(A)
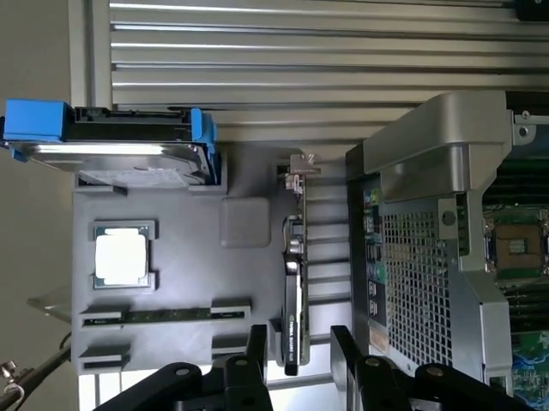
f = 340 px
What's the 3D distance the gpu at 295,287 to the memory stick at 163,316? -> 12.8 cm
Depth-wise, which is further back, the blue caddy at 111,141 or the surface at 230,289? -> the surface at 230,289
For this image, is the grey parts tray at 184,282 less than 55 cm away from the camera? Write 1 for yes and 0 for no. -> 1
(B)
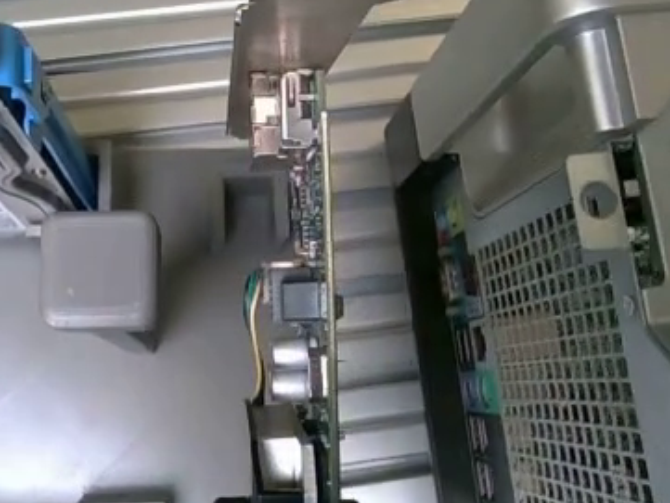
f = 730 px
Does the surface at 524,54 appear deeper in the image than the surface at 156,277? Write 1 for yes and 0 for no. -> 1
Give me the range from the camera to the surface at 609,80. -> 18.3 cm
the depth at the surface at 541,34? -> 18.9 cm
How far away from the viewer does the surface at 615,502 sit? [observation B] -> 20.3 cm
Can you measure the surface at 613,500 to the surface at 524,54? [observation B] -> 12.0 cm
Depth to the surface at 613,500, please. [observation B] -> 20.4 cm
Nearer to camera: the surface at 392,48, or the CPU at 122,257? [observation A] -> the CPU at 122,257
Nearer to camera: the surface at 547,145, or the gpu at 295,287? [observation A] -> the gpu at 295,287
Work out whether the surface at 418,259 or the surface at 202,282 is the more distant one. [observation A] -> the surface at 202,282
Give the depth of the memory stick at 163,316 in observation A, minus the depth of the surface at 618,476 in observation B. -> 9.7 cm
